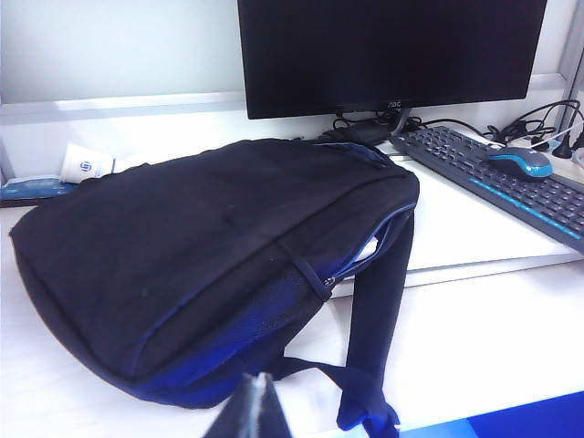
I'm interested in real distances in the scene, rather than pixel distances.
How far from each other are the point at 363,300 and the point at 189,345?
0.206 meters

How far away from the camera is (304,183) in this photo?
1.591 feet

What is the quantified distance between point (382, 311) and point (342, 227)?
106 millimetres

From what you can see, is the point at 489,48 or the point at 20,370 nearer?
the point at 20,370

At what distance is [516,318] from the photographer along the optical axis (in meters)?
0.496

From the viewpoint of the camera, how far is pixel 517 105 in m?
0.923

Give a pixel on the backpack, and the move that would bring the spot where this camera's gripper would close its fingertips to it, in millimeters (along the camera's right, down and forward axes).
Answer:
[202, 247], offset (-83, -12, 297)

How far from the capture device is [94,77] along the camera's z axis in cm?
74.0

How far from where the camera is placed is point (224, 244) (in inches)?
15.50

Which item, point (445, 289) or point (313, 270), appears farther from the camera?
point (445, 289)

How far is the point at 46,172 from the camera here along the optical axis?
2.558ft

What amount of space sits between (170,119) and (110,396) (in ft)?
1.722

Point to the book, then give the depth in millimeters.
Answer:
(367, 249), 449 millimeters

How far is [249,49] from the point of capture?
2.204 feet

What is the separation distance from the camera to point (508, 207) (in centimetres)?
58.6

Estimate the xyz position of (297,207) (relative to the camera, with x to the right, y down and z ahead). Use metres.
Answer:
(-0.003, -0.013, 0.437)

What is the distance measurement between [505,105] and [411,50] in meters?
0.333

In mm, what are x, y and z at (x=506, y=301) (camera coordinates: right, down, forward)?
(259, 102, 520)

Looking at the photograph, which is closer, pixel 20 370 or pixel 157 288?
pixel 157 288
